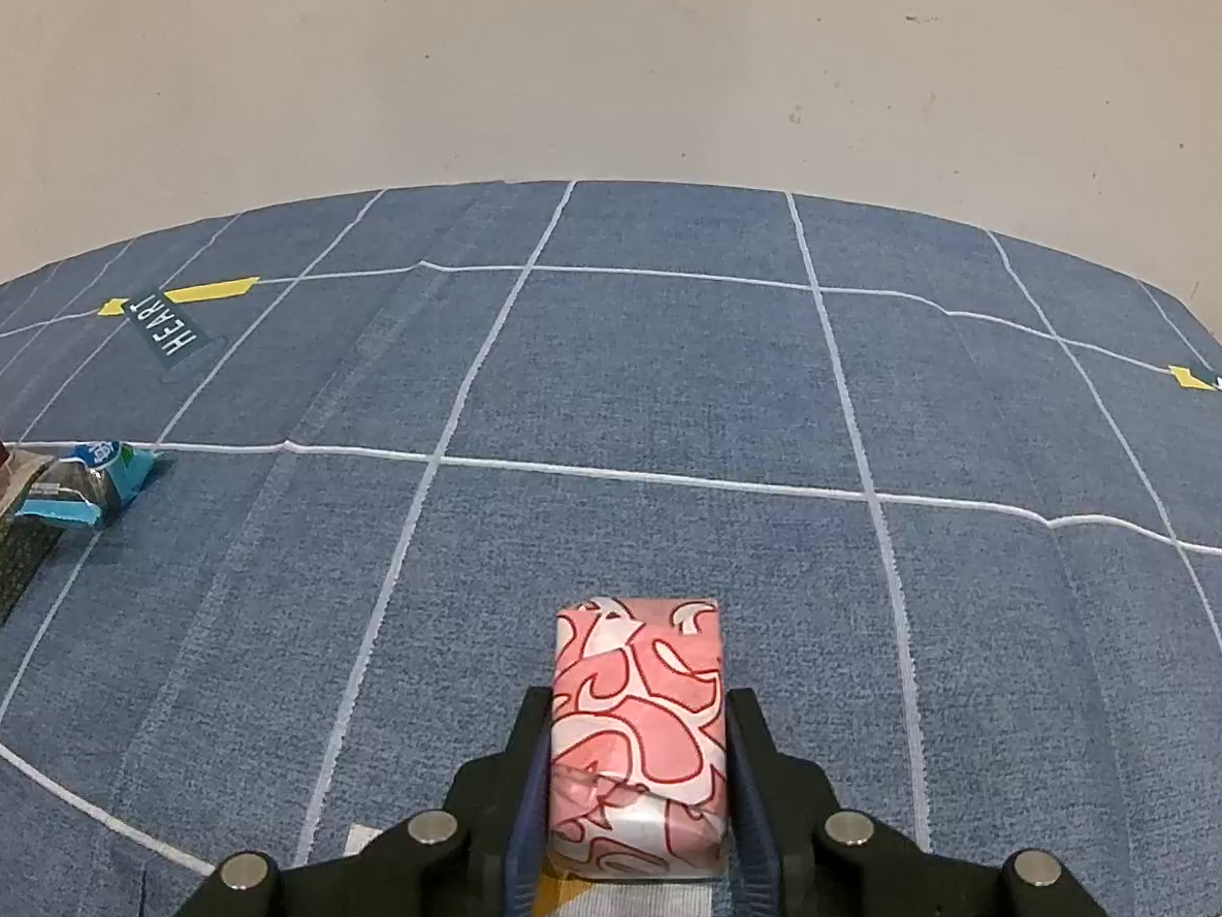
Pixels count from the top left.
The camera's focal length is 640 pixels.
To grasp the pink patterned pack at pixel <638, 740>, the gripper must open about 2.9 cm.
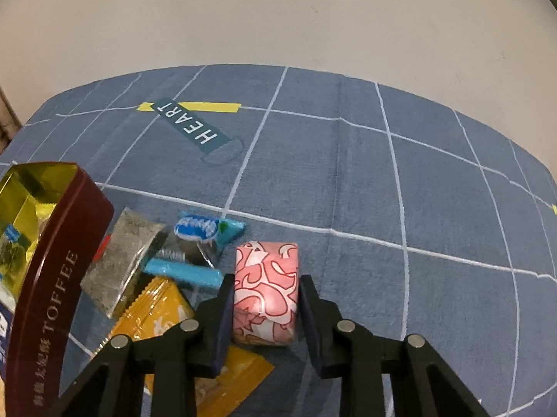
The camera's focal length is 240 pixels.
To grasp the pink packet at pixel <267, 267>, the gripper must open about 2.8 cm.
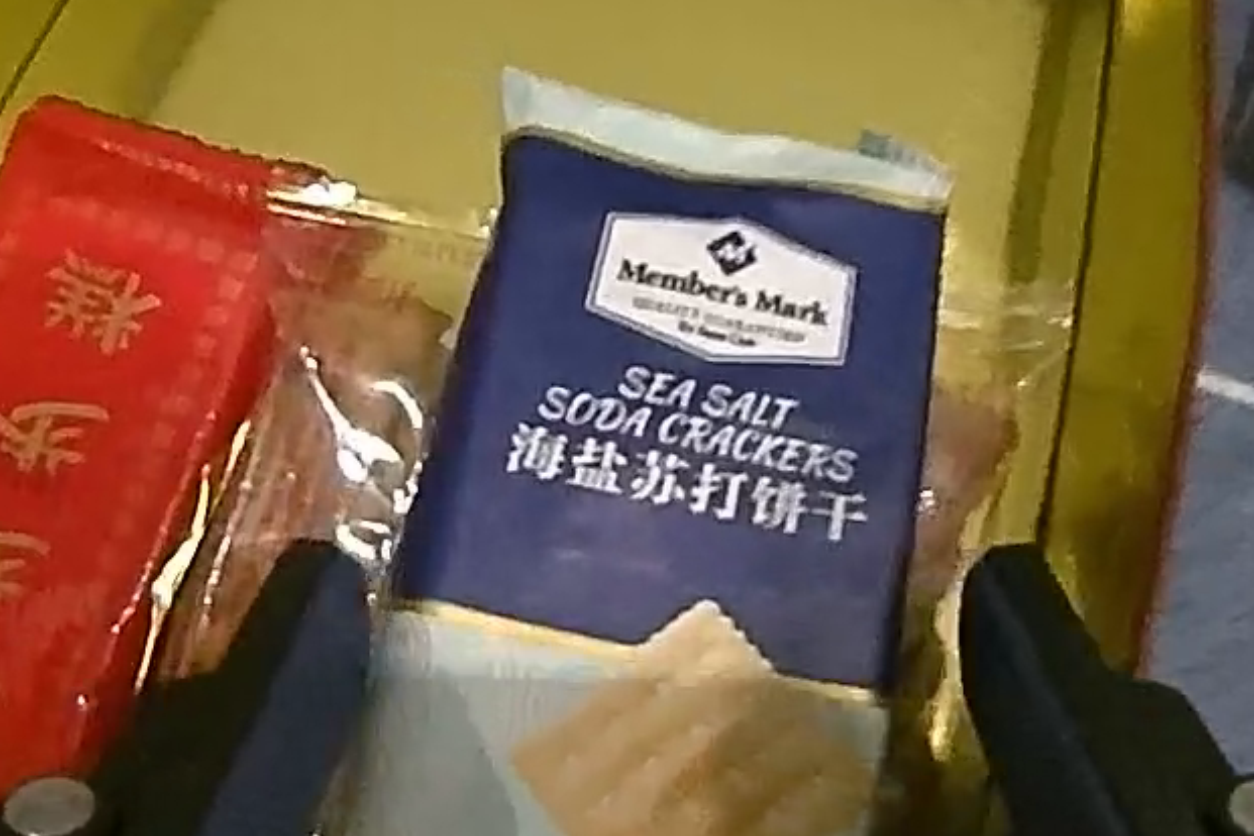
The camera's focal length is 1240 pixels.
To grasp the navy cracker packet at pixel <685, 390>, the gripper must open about 5.2 cm.
